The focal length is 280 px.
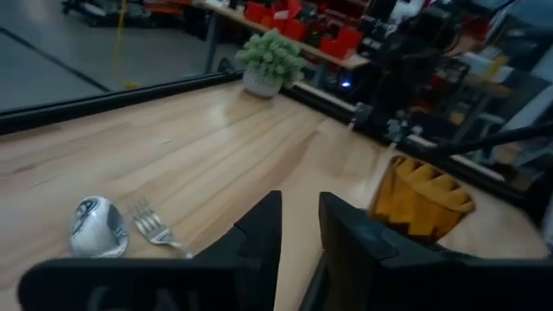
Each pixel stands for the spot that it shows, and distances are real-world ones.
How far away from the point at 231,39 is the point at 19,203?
406.1 cm

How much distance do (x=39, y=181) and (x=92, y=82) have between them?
2.362m

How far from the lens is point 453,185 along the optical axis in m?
0.303

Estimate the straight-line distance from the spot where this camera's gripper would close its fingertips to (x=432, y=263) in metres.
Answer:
0.067

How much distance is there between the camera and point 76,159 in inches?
12.05

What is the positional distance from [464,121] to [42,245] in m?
2.366

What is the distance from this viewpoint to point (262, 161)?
431mm

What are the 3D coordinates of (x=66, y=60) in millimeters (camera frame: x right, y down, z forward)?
(-1756, -807, 2296)

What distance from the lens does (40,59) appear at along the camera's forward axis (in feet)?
7.347

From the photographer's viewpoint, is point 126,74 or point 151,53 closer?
point 126,74

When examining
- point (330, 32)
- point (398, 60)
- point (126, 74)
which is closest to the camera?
point (398, 60)

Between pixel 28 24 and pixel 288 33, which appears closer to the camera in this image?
pixel 288 33

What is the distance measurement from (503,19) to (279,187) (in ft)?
14.514

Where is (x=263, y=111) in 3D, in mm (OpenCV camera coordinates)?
(-31, -99, 600)

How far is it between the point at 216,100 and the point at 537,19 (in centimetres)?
443.9

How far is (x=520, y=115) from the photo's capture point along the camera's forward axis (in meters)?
1.943

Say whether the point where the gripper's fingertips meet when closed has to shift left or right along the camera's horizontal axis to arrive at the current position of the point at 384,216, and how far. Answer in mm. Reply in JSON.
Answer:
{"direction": "right", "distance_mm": 98}

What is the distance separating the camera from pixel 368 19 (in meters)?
3.272

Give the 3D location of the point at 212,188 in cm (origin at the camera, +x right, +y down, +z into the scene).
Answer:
(-8.1, 3.7, 34.1)

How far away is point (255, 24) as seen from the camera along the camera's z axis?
2336 millimetres

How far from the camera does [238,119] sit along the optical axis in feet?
1.735

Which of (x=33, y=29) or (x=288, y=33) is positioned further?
(x=33, y=29)

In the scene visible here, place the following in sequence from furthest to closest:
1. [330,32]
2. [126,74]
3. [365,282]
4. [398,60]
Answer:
1. [126,74]
2. [330,32]
3. [398,60]
4. [365,282]

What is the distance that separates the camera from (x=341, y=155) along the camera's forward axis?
0.544m

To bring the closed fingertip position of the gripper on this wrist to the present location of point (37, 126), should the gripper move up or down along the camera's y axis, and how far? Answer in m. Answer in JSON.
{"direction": "up", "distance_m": 0.057}

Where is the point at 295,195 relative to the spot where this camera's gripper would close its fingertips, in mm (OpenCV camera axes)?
(14, 33, 275)

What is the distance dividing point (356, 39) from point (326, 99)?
152.0cm
